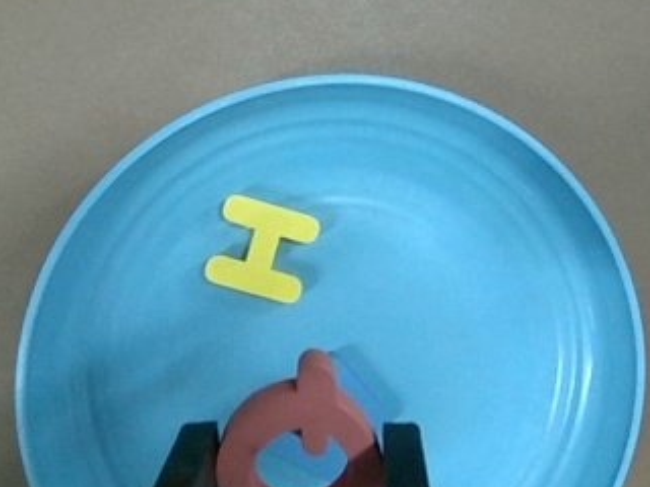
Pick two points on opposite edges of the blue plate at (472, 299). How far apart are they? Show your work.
True span ~ 18.9 cm
Edges: (31, 300), (638, 319)
Span in pixels = sqrt((638 - 31)**2 + (319 - 300)**2) = 607 px
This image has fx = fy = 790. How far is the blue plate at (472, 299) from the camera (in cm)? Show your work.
Depth = focal length * true span / span in pixels = 790 * 18.9 / 607 = 24.6 cm
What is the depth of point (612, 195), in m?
0.28
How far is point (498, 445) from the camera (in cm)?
27.1
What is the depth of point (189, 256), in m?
0.26
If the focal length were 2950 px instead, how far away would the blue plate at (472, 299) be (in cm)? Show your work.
Depth = focal length * true span / span in pixels = 2950 * 18.9 / 607 = 91.9 cm
